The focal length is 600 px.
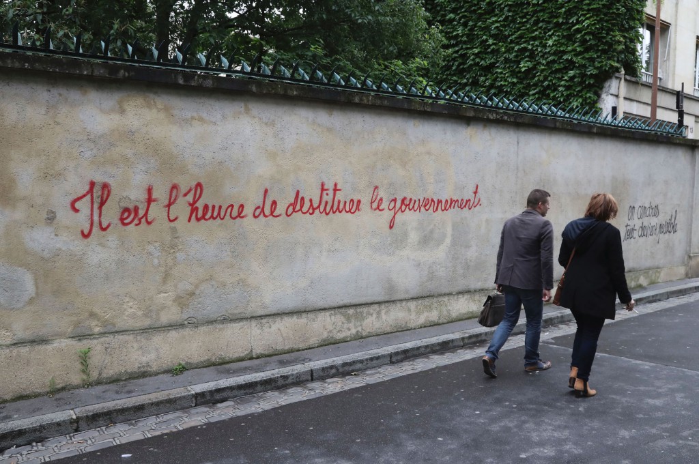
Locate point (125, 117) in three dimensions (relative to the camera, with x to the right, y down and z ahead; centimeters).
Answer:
(-196, -100, 525)

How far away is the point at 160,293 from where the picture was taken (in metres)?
5.52

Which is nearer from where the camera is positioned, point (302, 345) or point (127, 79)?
point (127, 79)

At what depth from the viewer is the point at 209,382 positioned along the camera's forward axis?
522 cm

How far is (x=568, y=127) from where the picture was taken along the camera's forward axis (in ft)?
30.2

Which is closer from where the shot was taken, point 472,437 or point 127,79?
point 472,437

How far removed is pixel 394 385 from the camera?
551 centimetres

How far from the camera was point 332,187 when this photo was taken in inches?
260

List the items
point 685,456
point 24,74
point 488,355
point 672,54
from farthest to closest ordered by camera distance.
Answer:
1. point 672,54
2. point 488,355
3. point 24,74
4. point 685,456

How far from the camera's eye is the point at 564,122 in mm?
9102

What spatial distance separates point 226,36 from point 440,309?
23.2ft

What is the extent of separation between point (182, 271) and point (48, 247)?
1.17 m

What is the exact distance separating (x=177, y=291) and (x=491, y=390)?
3012 millimetres

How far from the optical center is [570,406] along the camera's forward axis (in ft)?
16.1

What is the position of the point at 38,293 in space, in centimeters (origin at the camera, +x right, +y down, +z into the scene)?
(-255, 51, 494)

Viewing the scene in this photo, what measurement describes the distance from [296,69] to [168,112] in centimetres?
149

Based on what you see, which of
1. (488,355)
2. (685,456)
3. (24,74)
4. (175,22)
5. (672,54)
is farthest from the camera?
(672,54)

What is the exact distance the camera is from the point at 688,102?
64.5 ft

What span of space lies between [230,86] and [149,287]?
202 cm

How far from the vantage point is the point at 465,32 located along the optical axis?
18234 mm

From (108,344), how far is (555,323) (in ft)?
18.8

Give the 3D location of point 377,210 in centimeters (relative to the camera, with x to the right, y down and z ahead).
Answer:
(32, -25, 701)

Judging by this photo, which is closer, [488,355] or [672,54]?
[488,355]
